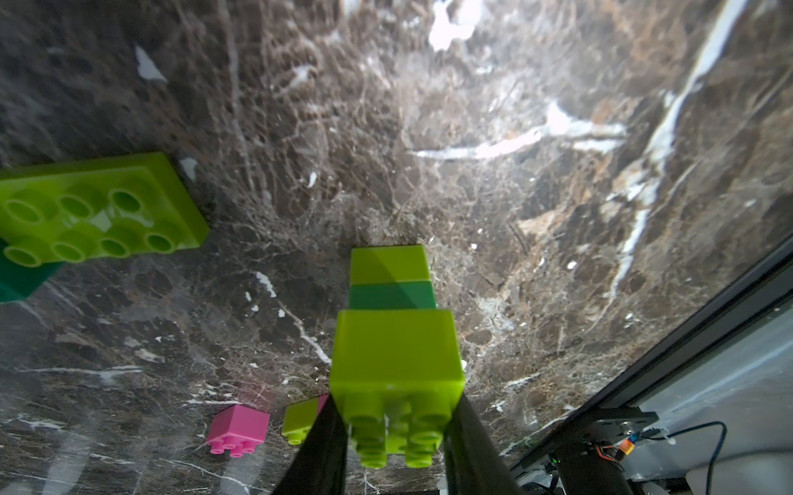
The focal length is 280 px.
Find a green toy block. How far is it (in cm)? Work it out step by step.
Location: (105, 207)
Edge pixels: (96, 159), (106, 256)
Apparent size = √((106 − 96)² + (256 − 159)²) = 98 px
True size ≈ 3.1 cm
Distance = focal length × true size / apparent size = 280 × 3.1 / 98 = 8.9 cm
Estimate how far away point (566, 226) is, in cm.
12.0
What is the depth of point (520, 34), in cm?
7.5
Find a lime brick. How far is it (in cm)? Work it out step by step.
Location: (395, 263)
Edge pixels: (350, 267), (427, 262)
Apparent size = √((427 − 350)² + (267 − 262)²) = 77 px
True size ≈ 3.1 cm
Distance = focal length × true size / apparent size = 280 × 3.1 / 77 = 11.3 cm
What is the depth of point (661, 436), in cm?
33.5
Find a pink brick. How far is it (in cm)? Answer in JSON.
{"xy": [238, 432], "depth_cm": 7.4}
